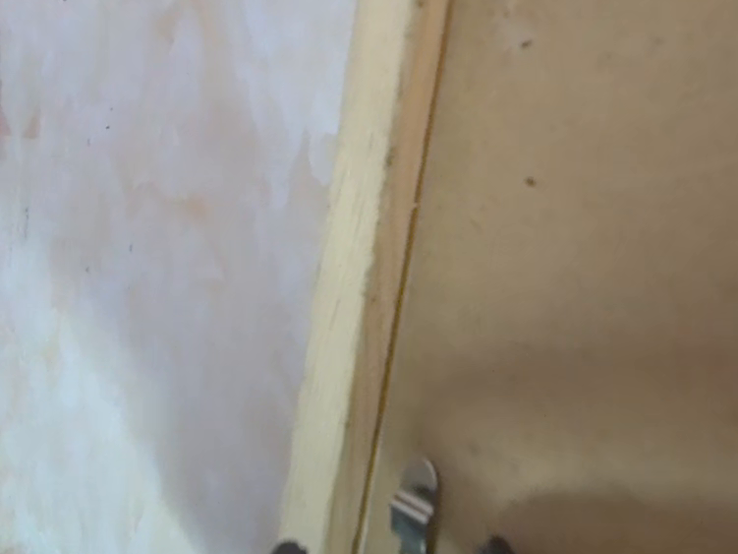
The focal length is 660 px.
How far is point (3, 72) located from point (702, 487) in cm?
40.8

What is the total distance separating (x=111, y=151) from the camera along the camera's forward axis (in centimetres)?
24.9

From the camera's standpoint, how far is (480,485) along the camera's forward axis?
110 millimetres

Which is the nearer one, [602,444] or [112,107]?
[602,444]

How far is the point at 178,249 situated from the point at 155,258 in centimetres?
1.7

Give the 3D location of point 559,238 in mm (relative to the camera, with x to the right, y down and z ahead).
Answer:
(28, -6, 96)

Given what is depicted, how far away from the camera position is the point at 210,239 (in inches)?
7.44

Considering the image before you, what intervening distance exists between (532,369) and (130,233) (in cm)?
17.5

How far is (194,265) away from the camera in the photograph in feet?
0.648

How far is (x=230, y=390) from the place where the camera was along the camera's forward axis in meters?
0.183

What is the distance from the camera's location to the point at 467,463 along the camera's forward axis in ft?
0.367

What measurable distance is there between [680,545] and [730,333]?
0.027 metres

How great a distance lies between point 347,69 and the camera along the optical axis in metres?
0.137

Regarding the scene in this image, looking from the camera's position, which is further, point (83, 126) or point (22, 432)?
point (22, 432)

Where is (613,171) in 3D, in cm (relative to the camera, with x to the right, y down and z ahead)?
(3.3, -1.4, 8.8)

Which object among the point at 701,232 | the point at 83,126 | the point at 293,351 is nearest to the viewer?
the point at 701,232

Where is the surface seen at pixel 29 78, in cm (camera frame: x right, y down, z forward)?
(-17.4, -9.7, 33.5)

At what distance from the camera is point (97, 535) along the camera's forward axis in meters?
0.268

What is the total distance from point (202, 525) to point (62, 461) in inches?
5.25

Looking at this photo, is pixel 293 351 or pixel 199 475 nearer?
pixel 293 351

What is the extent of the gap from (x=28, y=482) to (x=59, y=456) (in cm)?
5.5

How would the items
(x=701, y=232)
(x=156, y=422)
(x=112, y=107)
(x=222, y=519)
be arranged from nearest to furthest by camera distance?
(x=701, y=232) < (x=222, y=519) < (x=156, y=422) < (x=112, y=107)

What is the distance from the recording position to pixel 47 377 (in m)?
0.314
